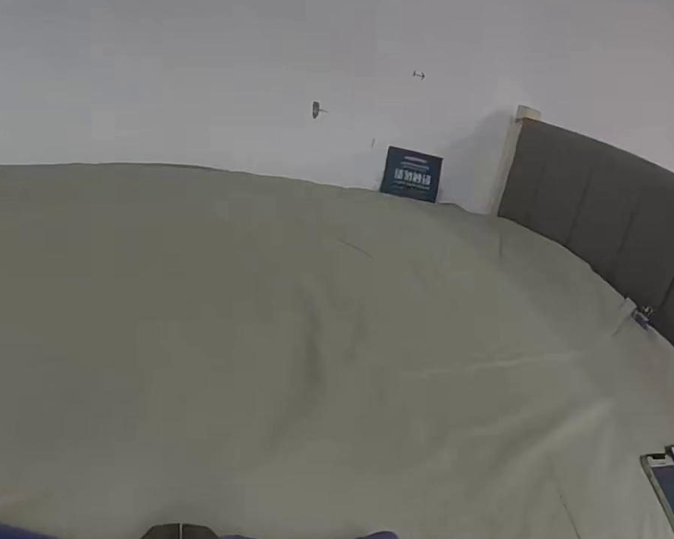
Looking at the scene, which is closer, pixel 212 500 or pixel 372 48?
pixel 212 500

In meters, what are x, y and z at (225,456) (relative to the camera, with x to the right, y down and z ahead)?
(-0.070, 0.124, 0.256)

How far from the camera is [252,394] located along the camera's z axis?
316 millimetres

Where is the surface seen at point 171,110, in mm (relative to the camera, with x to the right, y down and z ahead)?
(-390, -419, 992)

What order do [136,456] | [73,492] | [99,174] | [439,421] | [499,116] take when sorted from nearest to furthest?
[73,492], [136,456], [439,421], [99,174], [499,116]

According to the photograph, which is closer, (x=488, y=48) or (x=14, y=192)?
(x=14, y=192)

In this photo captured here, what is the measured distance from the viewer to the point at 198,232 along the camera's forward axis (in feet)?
1.91

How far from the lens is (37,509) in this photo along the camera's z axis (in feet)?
0.56

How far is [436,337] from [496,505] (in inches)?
8.29

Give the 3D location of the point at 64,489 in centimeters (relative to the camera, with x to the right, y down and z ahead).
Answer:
(-15.5, 13.0, 19.0)

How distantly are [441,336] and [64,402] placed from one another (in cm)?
38.7

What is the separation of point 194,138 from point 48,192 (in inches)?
18.07

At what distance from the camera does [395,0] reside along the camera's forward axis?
1028 millimetres

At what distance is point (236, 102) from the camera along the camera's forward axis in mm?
1035

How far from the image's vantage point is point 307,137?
44.25 inches

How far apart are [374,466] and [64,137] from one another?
1084mm

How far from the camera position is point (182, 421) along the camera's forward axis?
0.888 feet

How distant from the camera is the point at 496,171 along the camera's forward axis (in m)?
1.29

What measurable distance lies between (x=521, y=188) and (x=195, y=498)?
117.4 centimetres

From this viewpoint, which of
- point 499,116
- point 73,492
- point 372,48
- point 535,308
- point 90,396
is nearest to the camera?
point 73,492

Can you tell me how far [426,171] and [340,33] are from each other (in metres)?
0.45

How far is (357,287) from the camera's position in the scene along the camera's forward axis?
53.1cm

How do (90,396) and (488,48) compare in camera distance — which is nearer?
(90,396)
